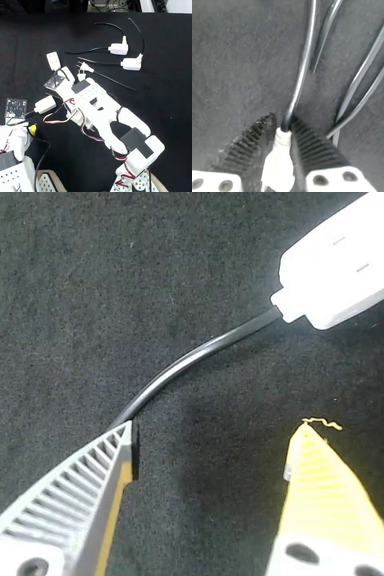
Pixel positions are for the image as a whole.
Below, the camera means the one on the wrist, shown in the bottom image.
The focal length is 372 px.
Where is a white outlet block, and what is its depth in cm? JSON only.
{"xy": [359, 255], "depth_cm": 11.6}
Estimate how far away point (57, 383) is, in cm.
16.3
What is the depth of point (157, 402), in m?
0.149
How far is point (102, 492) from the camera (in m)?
0.094
